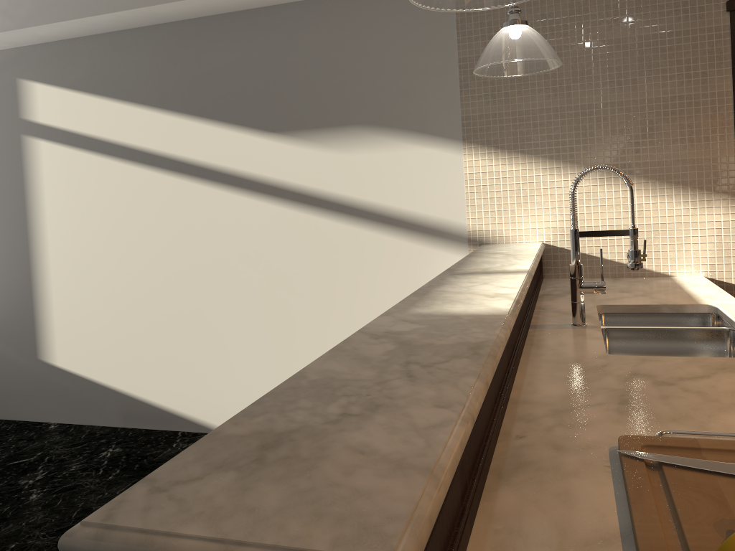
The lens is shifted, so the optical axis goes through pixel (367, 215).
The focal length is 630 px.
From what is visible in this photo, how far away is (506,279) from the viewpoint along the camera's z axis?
1982mm

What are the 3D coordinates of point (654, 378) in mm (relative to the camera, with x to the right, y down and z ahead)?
(678, 385, 1497)

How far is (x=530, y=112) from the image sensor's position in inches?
125

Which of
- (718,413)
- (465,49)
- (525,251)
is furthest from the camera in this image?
(465,49)

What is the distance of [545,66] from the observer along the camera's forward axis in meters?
2.38

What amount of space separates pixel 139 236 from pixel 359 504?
363 centimetres

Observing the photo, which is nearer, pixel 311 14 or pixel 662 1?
pixel 662 1

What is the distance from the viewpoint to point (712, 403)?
4.29 ft

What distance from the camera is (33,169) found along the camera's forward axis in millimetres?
4159

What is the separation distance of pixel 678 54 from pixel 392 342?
8.05ft

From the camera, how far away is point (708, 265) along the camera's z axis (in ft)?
9.75

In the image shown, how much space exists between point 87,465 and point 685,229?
10.9 ft

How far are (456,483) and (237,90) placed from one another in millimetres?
3163

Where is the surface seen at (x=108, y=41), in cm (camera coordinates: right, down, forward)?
(-161, -108, 393)

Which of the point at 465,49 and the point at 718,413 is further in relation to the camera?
the point at 465,49

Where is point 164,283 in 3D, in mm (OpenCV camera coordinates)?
(-1246, 419, 3893)

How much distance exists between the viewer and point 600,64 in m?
3.07

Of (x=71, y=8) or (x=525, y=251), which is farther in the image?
(x=71, y=8)

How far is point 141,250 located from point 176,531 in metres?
3.60

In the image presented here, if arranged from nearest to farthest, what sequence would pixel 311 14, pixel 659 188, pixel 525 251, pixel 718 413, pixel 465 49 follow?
pixel 718 413 → pixel 525 251 → pixel 659 188 → pixel 465 49 → pixel 311 14

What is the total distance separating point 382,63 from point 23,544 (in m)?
2.78

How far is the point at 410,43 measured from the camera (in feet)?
11.0

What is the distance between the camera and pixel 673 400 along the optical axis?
134 cm
